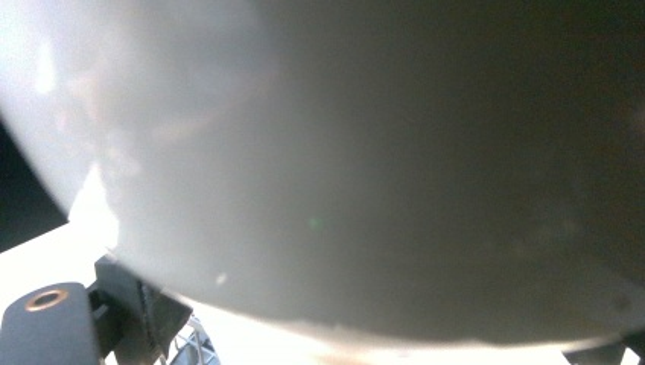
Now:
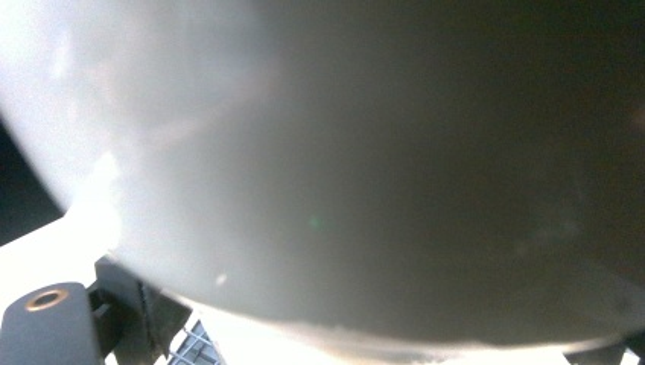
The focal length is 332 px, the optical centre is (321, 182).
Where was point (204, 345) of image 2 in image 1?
hidden
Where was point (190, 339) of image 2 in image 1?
hidden
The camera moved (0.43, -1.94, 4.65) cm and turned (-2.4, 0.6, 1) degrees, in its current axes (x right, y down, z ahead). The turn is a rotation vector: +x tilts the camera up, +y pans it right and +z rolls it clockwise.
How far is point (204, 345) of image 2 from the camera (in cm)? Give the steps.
Match in image 1: hidden, so can't triangulate
Depth by eye ≈ 27.4 cm
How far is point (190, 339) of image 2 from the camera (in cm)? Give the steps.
Match in image 1: hidden, so can't triangulate
Depth by eye ≈ 27.9 cm
